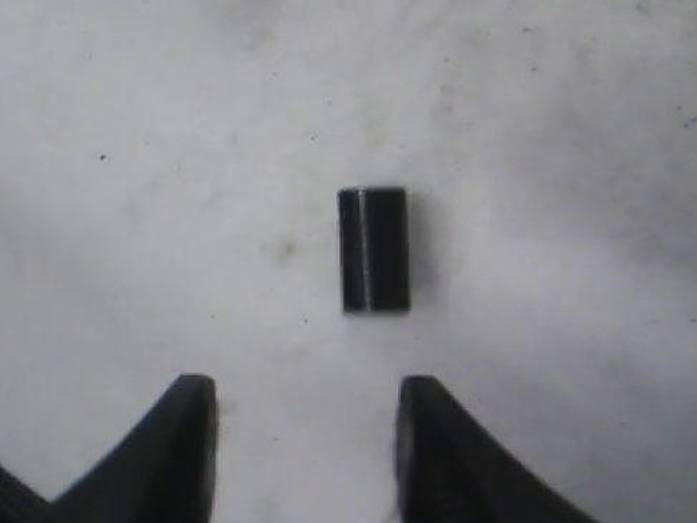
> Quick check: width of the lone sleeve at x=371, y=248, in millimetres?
18
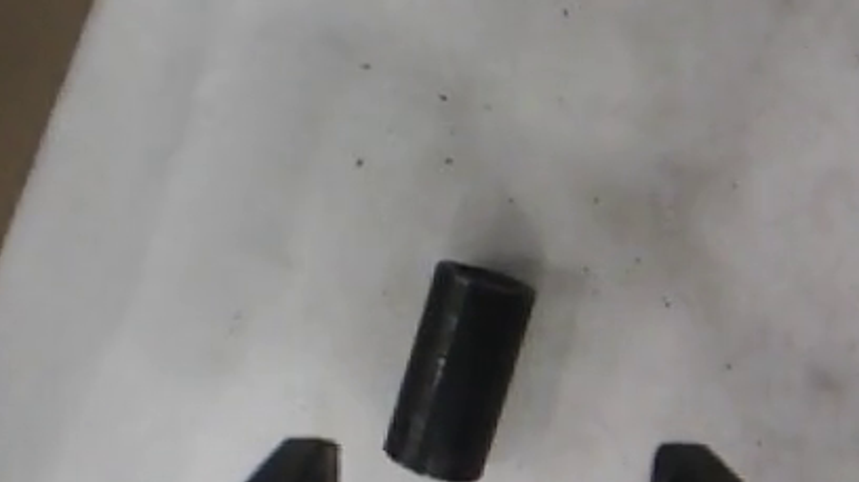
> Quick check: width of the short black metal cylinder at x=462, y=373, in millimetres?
18
